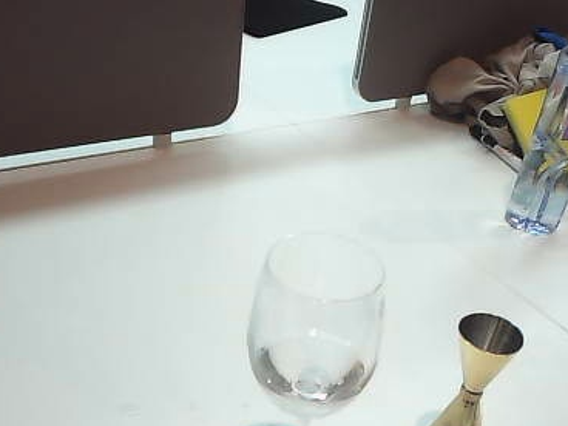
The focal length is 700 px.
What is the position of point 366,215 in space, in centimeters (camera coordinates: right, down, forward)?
(9.8, 0.3, 82.5)

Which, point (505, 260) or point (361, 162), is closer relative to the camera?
point (505, 260)

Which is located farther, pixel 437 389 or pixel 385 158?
pixel 385 158

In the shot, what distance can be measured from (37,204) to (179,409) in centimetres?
33.9

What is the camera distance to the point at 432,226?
2.688 feet

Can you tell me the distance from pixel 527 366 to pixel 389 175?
361 millimetres

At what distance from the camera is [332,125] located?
1035 mm

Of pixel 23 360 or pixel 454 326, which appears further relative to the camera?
pixel 454 326

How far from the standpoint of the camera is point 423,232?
0.803 m

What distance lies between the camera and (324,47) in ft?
4.371

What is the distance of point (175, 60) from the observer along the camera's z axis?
85.6 cm

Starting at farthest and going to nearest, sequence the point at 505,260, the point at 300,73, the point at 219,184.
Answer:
the point at 300,73 → the point at 219,184 → the point at 505,260

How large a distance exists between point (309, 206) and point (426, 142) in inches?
10.73

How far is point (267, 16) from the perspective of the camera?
1.449 metres

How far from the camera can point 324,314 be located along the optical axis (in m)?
0.351

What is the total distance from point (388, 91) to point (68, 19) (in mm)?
491

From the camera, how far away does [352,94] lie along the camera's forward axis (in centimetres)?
114.7

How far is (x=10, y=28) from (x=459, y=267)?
1.716ft

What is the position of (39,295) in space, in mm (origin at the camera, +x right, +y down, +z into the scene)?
(-222, 76, 643)

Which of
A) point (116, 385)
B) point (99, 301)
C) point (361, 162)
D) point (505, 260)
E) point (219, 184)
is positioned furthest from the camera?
point (361, 162)

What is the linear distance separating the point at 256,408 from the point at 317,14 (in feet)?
3.634

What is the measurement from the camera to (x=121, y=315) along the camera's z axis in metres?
0.630

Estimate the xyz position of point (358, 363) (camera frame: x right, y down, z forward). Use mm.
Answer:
(40, 81, 372)
